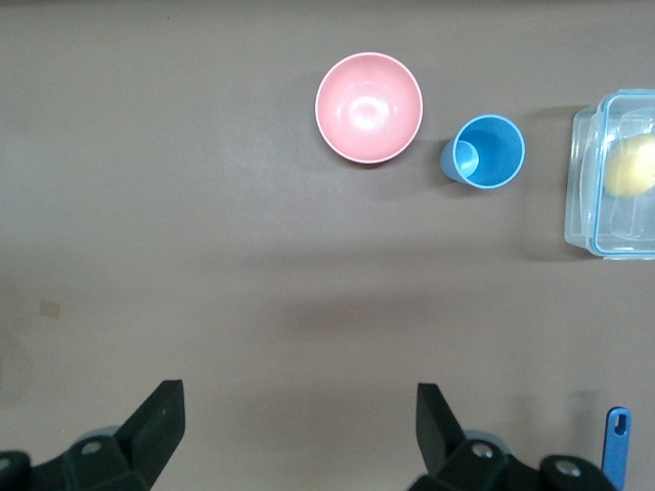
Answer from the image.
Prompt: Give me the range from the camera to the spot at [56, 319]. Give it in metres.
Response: 0.584 metres

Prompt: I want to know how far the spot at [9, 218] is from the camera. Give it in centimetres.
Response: 56.5 centimetres

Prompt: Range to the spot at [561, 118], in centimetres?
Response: 54.9 centimetres

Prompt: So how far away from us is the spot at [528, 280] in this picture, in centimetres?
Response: 57.8 centimetres

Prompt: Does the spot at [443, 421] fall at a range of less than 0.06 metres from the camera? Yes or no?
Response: no

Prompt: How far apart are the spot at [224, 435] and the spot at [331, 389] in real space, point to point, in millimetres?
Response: 181 millimetres

